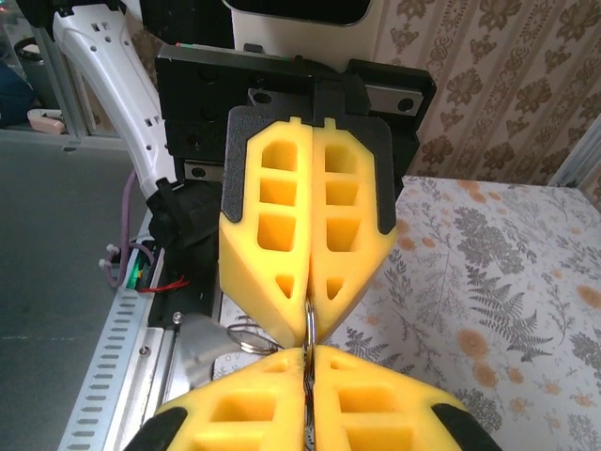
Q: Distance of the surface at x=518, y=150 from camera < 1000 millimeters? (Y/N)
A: Y
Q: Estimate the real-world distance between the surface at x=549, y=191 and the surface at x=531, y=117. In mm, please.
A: About 154 millimeters apart.
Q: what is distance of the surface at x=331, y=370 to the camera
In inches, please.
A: Roughly 3 inches from the viewpoint.
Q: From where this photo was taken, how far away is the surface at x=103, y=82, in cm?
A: Depth: 37 centimeters.
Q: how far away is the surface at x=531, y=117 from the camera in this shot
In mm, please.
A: About 729 millimeters from the camera.
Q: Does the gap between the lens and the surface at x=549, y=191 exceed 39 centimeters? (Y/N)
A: Y
